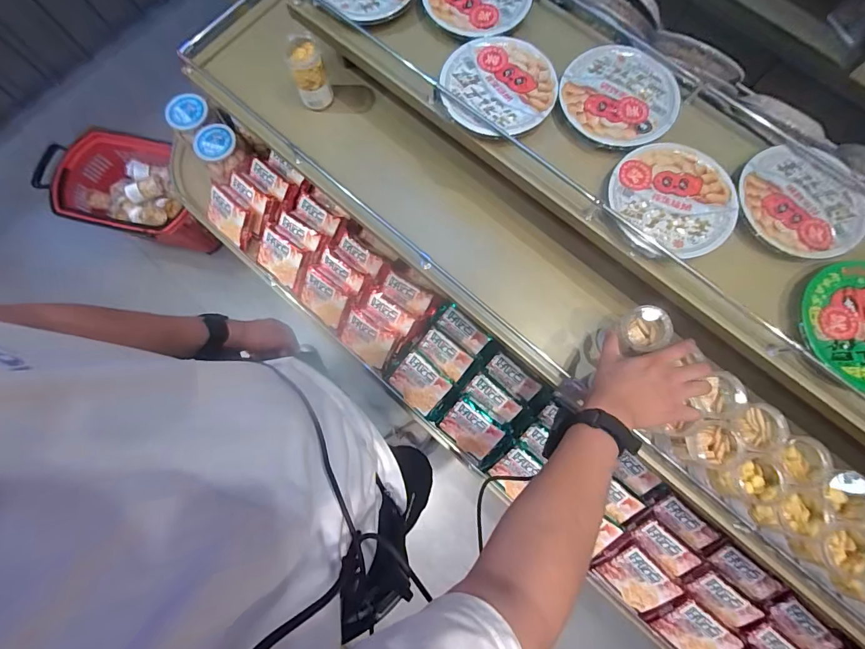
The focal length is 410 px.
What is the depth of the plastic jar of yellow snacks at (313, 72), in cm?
77.2
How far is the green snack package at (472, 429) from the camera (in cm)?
91.6
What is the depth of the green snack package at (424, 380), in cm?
94.4
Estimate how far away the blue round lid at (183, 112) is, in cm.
101.4
